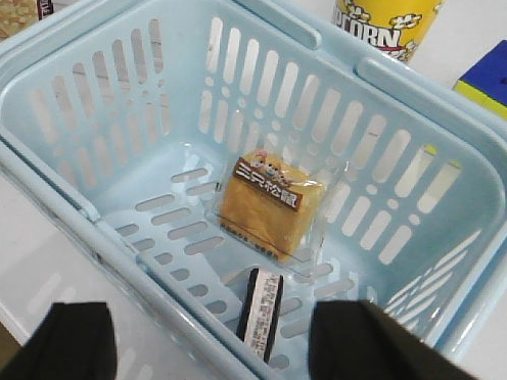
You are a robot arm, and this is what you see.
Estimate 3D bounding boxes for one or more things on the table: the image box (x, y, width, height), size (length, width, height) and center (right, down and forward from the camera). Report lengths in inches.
brown snack package: [219, 149, 107, 113], [3.0, 1.7, 4.0], [0.3, 0.9, 16.8] in

